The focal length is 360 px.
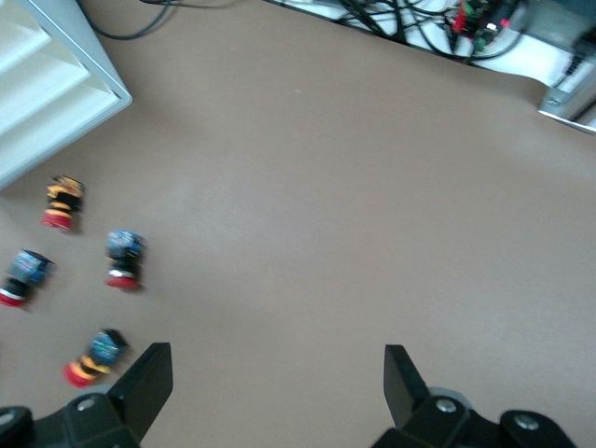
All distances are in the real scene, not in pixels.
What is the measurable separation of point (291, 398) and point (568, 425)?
310mm

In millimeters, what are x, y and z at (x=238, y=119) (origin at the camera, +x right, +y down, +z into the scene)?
(-90, -157, 549)

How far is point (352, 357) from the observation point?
44.3 centimetres

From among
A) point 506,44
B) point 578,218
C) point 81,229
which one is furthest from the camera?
point 81,229

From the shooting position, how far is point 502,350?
41.8 centimetres

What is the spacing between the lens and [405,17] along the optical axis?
544 mm

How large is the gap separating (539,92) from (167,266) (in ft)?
1.844

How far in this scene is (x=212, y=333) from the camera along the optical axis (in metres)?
0.478

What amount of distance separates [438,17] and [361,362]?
506 mm

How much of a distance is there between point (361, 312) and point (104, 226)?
1.302ft

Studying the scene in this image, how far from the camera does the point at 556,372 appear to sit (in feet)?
1.324

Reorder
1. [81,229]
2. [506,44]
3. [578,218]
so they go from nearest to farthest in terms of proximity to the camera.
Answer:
[578,218]
[506,44]
[81,229]

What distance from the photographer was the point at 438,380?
16.59 inches

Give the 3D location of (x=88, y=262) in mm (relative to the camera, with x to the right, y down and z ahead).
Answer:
(-311, 58, 534)

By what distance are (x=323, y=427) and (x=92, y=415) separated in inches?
15.39

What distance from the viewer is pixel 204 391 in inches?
18.19

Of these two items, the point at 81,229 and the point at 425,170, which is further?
the point at 81,229

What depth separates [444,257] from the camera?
453mm

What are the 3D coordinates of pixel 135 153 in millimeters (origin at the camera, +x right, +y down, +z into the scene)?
(-254, -110, 566)

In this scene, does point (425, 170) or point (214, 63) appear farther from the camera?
point (214, 63)

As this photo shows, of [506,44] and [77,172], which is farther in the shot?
[77,172]

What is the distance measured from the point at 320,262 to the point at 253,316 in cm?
11.4

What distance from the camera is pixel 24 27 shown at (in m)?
0.431
